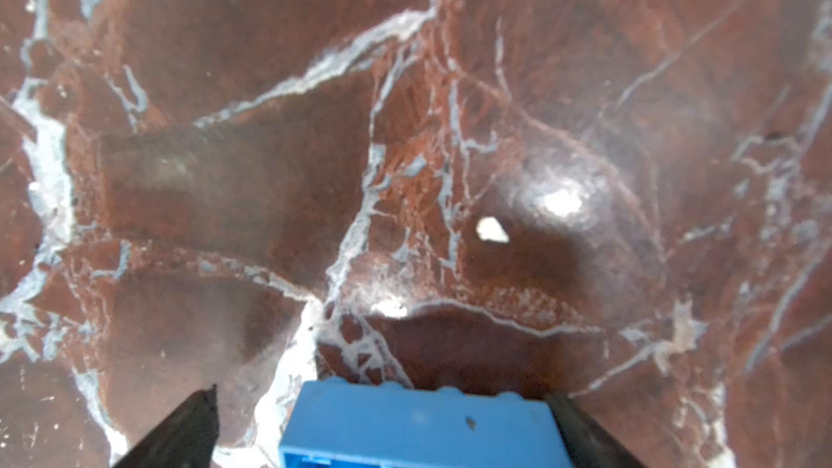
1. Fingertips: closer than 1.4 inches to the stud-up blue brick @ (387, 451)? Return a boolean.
True
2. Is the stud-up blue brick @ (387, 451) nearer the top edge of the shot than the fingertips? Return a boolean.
False
